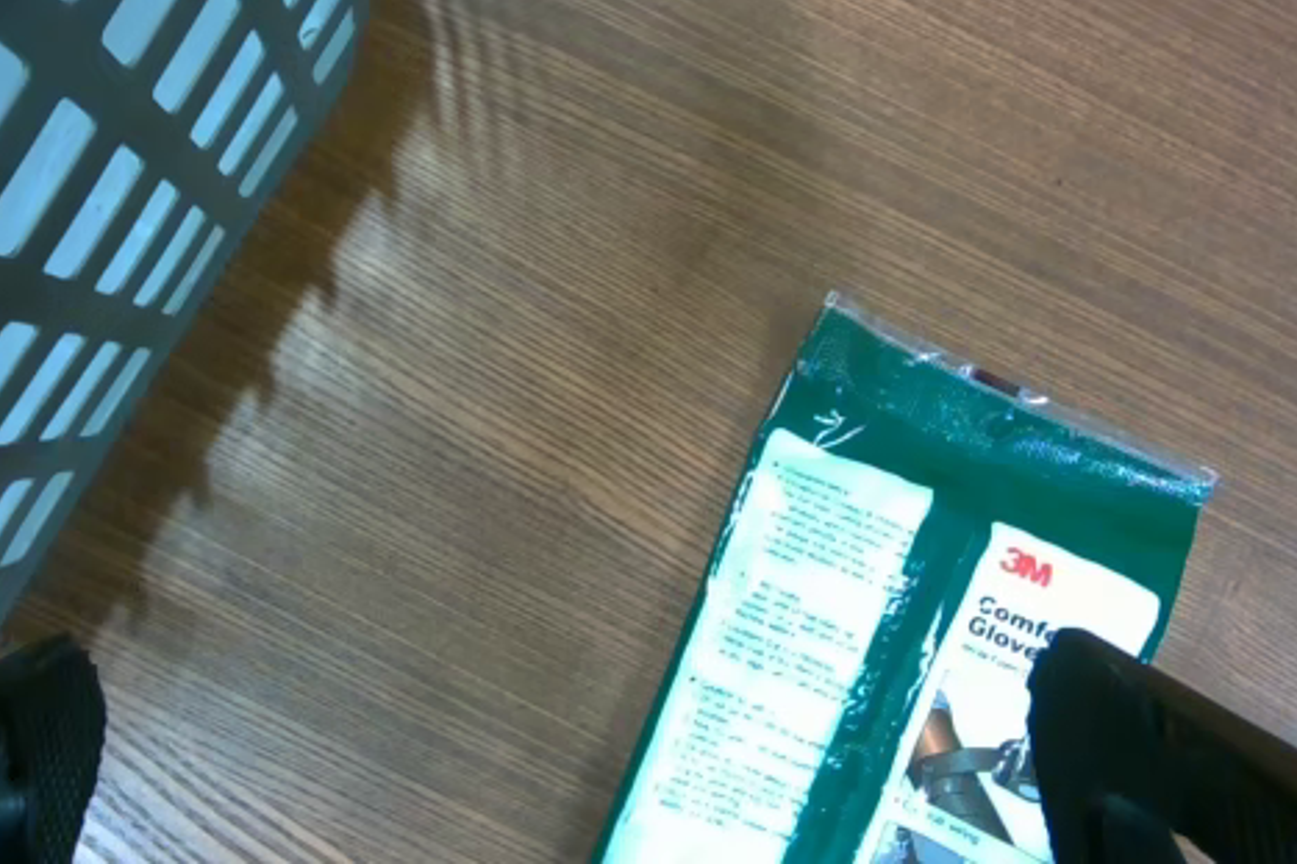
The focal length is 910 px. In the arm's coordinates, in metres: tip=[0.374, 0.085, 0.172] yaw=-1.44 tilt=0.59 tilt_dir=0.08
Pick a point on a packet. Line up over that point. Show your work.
Packet: pixel (954, 526)
Spot straight below the gripper: (547, 556)
Error right in the image ≈ 0.122 m
Error up in the image ≈ 0.011 m
Image right, in the arm's axes = (cos(yaw), sin(yaw)) = (cos(-1.44), sin(-1.44)) = (0.130, -0.991)
Image up, in the arm's axes = (-sin(yaw), cos(yaw)) = (0.991, 0.130)
Move = error right * image right + error up * image up = 0.122 * (0.130, -0.991) + 0.011 * (0.991, 0.130) = (0.027, -0.119) m
Target = tip + move = (0.374, 0.085) + (0.027, -0.119) = (0.401, -0.034) m
Distance to move = sqrt(0.027^2 + (-0.119)^2) = 0.122 m
Lined up before moving (within 0.02 m)? 0.122 >= 0.02, so no
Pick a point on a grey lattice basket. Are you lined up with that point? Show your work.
Grey lattice basket: pixel (18, 54)
Spot straight below the gripper: (547, 556)
Error right in the image ≈ -0.074 m
Error up in the image ≈ 0.078 m
Image right, in the arm's axes = (cos(yaw), sin(yaw)) = (cos(-1.44), sin(-1.44)) = (0.130, -0.991)
Image up, in the arm's axes = (-sin(yaw), cos(yaw)) = (0.991, 0.130)
Move = error right * image right + error up * image up = -0.074 * (0.130, -0.991) + 0.078 * (0.991, 0.130) = (0.068, 0.083) m
Target = tip + move = (0.374, 0.085) + (0.068, 0.083) = (0.442, 0.168) m
Distance to move = sqrt(0.068^2 + 0.083^2) = 0.107 m
Lined up (within 0.02 m)? 0.107 >= 0.02, so no
